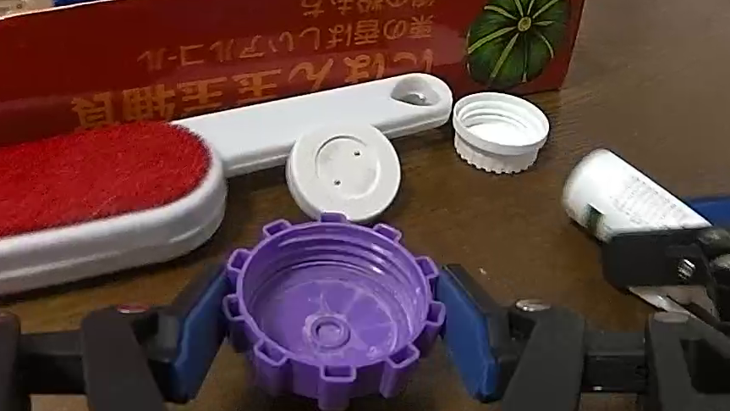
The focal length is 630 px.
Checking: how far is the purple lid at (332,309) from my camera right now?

15.0 centimeters.

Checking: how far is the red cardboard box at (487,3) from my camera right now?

26.8 centimeters.

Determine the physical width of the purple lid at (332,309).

4.7 centimeters.

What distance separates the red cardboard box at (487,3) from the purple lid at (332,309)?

16.7 centimeters.

